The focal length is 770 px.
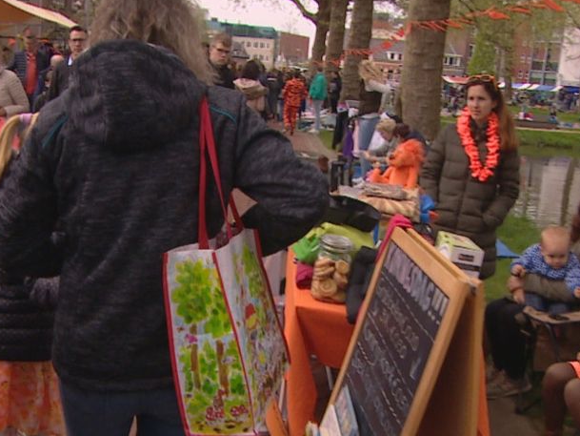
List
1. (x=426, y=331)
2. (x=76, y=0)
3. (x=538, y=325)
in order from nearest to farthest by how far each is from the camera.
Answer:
(x=426, y=331)
(x=538, y=325)
(x=76, y=0)

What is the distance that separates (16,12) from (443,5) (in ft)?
32.1

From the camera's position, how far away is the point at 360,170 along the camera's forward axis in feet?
35.1

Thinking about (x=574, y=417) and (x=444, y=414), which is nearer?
(x=444, y=414)

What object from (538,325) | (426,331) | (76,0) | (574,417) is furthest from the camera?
(76,0)

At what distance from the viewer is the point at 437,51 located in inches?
347

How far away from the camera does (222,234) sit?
6.71 feet

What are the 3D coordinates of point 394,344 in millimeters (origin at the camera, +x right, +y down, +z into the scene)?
(319, 388, 2393)

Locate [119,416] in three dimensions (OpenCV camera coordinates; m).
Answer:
(-0.45, 0.52, 2.00)

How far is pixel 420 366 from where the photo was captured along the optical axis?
2.13m

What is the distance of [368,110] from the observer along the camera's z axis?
12.2 m

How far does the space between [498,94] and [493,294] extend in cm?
169

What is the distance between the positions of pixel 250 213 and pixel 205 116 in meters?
0.33

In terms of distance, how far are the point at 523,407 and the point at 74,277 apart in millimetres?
3183

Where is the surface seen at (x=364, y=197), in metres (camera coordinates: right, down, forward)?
(0.48, -0.14, 5.08)

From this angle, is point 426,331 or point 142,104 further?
point 426,331

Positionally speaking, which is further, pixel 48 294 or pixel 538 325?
pixel 538 325

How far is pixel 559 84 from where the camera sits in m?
71.9

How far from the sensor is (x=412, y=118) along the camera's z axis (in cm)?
906

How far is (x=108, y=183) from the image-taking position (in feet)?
6.14

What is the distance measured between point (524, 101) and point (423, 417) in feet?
210

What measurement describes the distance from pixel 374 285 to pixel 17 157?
134cm

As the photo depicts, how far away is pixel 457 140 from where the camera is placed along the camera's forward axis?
17.3 ft
